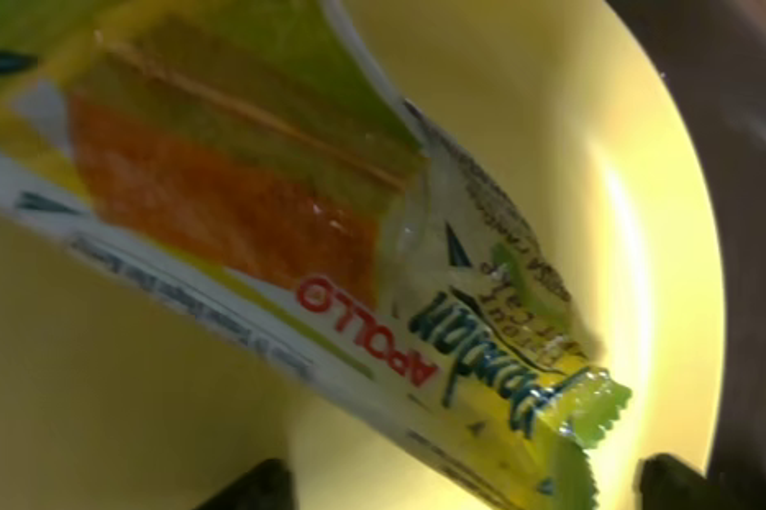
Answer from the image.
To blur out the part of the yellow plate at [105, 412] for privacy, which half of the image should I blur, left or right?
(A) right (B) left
(B)
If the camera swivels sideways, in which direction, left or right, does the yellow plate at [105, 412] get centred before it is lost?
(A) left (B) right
(A)
